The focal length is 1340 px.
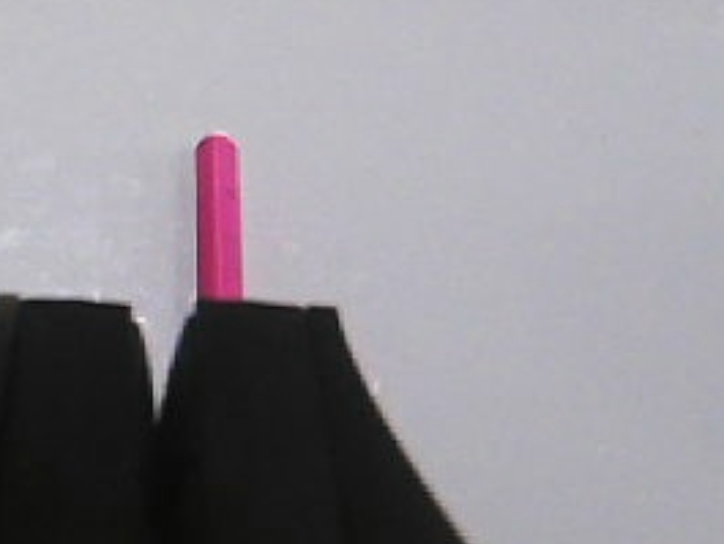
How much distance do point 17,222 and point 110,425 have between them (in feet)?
1.249

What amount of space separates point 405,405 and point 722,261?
130mm

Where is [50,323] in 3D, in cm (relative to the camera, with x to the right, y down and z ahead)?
(-2.6, 0.5, 11.1)

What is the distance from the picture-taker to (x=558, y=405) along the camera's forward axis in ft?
1.479

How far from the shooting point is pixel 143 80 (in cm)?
51.1

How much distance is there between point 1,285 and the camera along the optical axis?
0.448m

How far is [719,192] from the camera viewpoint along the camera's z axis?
0.513 metres

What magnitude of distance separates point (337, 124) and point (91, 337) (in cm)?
40.6

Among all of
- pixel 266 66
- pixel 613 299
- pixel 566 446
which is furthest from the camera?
pixel 266 66

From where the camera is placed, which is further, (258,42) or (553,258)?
(258,42)

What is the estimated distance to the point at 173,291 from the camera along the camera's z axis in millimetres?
456

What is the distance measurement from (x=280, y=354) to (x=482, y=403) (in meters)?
0.342

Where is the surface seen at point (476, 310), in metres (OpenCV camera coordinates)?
(0.038, 0.012, 0.468)

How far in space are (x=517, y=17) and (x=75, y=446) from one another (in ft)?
1.584

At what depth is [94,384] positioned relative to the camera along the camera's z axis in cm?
10.3

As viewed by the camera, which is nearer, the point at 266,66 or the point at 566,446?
the point at 566,446

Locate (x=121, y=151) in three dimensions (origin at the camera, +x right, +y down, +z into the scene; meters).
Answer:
(-0.088, -0.043, 0.489)

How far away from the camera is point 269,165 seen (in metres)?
0.494

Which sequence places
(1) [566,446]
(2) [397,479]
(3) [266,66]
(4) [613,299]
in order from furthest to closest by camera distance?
(3) [266,66] > (4) [613,299] > (1) [566,446] > (2) [397,479]

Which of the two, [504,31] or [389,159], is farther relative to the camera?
[504,31]

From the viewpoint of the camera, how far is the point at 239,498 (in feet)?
0.297

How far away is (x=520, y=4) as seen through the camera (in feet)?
1.844
